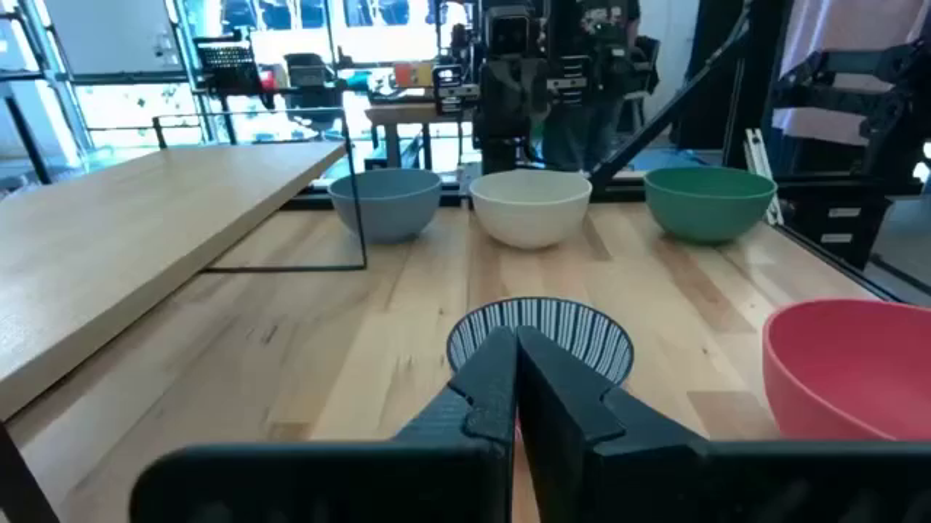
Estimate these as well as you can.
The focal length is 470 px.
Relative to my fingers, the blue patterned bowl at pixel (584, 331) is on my right.
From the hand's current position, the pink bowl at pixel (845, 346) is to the right.
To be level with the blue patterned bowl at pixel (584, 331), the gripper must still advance 8.5 in.
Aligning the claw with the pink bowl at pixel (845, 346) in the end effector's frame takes 9.6 in right and 4.1 in down.
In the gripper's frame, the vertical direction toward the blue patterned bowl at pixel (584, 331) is down.
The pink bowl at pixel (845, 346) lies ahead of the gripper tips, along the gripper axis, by 7.2 in.
